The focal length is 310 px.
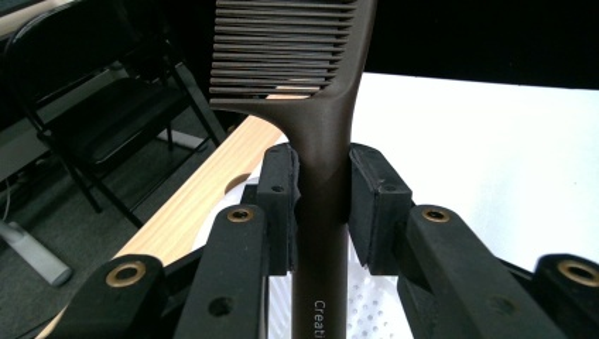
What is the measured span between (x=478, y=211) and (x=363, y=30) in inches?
9.18

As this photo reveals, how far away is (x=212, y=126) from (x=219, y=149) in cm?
113.8

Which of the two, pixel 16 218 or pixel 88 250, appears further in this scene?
pixel 16 218

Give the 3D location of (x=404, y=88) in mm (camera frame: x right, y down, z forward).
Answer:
(144, -112, 421)

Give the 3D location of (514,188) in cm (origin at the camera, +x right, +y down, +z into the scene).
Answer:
(19.7, 1.7, 27.8)

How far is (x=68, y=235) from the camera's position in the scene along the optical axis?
4.129 feet

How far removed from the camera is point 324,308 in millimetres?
102

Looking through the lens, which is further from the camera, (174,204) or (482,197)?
(174,204)

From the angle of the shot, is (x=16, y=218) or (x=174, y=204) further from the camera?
(x=16, y=218)

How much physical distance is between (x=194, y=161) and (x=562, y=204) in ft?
4.530

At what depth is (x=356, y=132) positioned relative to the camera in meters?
0.374

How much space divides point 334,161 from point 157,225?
31.9 cm

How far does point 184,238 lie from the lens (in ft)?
1.092

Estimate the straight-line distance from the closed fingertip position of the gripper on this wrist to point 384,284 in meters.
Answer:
0.158

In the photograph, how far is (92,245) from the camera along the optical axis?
1.201 m

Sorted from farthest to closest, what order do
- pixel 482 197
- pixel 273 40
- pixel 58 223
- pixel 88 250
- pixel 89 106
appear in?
pixel 58 223 > pixel 88 250 > pixel 89 106 > pixel 482 197 > pixel 273 40

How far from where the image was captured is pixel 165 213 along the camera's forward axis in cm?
36.5

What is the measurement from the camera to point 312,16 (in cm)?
9.7

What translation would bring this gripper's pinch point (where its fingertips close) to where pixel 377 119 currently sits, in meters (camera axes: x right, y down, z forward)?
(0.088, -0.065, 0.272)

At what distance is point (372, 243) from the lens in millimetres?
83

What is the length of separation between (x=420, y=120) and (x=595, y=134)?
0.165 m

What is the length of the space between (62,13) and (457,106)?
850mm

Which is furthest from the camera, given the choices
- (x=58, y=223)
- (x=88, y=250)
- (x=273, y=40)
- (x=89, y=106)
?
(x=58, y=223)

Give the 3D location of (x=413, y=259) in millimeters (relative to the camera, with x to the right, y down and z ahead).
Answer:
(27, 21, 74)

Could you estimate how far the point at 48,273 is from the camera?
43.29 inches

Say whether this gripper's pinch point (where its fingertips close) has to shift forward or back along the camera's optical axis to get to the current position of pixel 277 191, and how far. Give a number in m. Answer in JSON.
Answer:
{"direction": "back", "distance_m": 0.030}

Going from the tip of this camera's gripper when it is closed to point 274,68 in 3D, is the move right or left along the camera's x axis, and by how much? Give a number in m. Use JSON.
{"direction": "left", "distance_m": 0.018}
